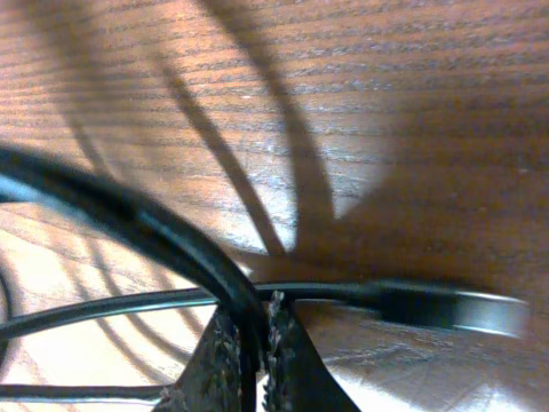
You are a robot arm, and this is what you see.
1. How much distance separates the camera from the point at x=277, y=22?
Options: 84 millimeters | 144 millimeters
84 millimeters
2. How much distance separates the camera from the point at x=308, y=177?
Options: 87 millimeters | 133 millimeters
87 millimeters
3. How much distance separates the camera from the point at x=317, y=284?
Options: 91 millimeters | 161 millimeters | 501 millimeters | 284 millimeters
91 millimeters
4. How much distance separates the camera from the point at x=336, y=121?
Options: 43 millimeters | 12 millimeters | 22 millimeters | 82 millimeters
82 millimeters
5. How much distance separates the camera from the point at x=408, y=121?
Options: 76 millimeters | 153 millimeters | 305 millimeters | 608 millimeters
76 millimeters
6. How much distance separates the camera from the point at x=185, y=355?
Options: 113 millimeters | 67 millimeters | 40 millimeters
113 millimeters
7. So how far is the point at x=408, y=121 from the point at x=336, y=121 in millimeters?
15 millimeters
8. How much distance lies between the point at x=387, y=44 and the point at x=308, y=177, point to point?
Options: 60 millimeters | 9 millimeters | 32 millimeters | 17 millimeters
32 millimeters
